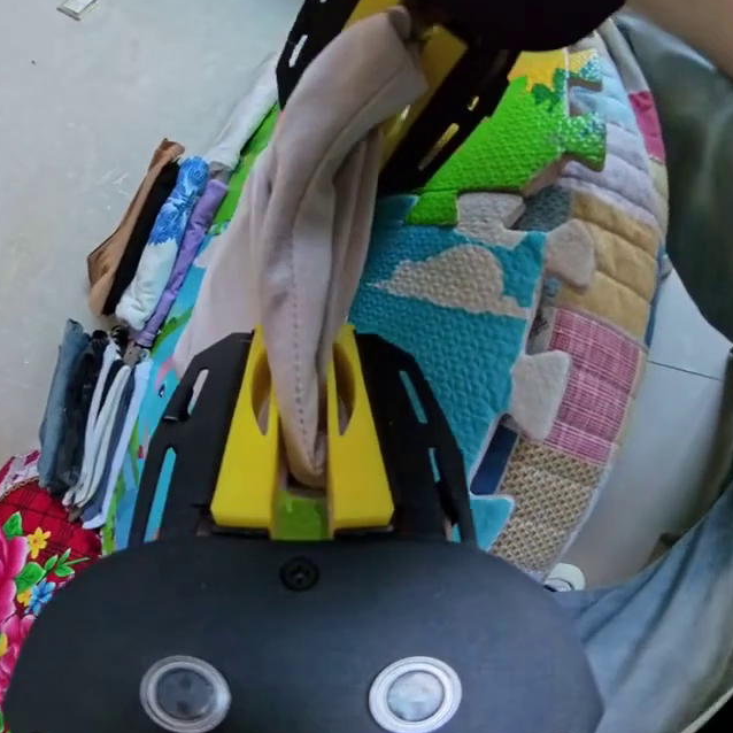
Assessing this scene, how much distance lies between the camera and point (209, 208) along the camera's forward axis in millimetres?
520

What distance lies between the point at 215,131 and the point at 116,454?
0.954 m

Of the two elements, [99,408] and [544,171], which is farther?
[99,408]

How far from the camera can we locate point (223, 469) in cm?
6.9

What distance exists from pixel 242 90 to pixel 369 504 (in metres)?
1.236

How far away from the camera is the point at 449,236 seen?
0.625ft

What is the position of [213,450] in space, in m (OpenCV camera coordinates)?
(-0.036, 0.021, 0.071)

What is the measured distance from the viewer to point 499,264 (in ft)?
0.558

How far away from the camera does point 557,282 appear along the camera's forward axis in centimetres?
15.7

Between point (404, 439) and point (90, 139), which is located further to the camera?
point (90, 139)

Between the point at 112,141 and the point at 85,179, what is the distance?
0.441 feet

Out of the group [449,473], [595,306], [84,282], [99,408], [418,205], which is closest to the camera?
[449,473]

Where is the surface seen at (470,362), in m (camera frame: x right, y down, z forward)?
(0.055, -0.001, 0.169)

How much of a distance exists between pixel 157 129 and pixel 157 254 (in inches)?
21.42

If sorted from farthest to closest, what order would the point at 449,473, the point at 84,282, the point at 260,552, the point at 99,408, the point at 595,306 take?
the point at 84,282 → the point at 99,408 → the point at 595,306 → the point at 449,473 → the point at 260,552

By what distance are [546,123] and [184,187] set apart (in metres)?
0.569

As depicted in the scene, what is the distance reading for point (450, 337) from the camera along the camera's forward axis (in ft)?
0.581

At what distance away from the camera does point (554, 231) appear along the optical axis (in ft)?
0.513

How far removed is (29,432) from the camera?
1.941 ft

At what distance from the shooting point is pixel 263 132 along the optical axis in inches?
20.53

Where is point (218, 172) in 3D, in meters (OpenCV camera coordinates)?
(-0.292, -0.391, 0.527)

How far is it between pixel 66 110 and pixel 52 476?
36.15 inches

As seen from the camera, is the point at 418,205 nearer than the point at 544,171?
No
